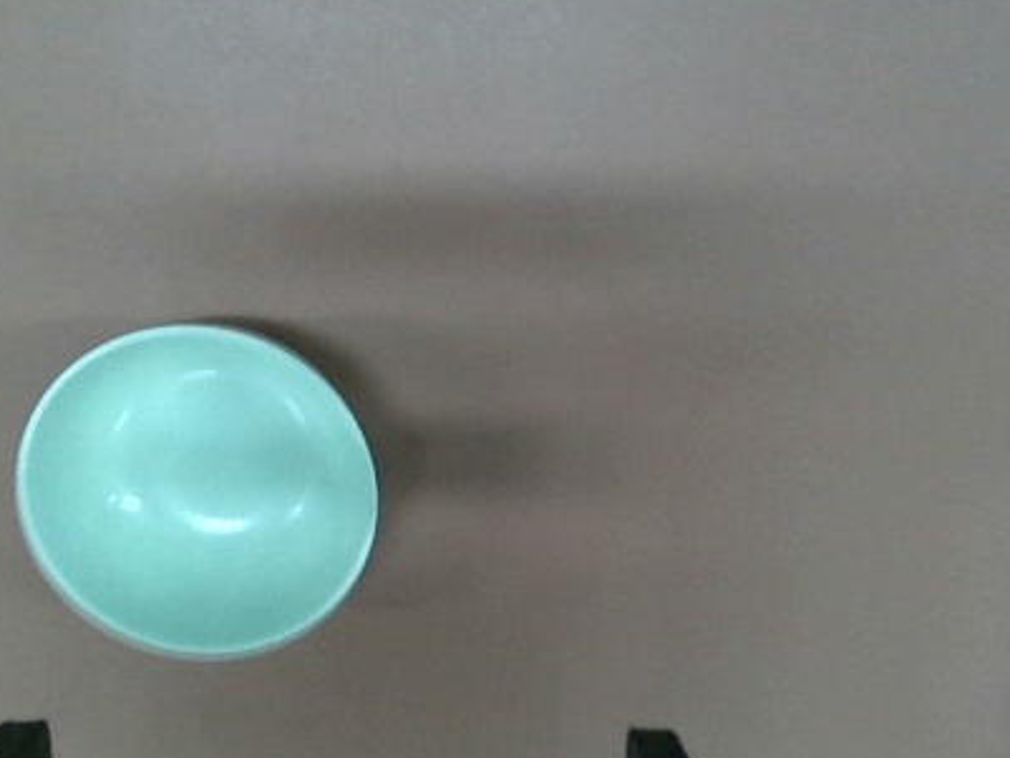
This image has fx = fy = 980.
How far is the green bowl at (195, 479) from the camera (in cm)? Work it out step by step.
Real size ≈ 13.7 cm
Edge pixels: (16, 492), (376, 492)
Size in pixels = 376 − 16 = 360 px
Distance from the camera = focal length × real size ÷ size in pixels = 980 × 13.7 ÷ 360 = 37.3 cm
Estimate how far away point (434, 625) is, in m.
0.444
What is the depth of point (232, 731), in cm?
46.4
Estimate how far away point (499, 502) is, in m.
0.423
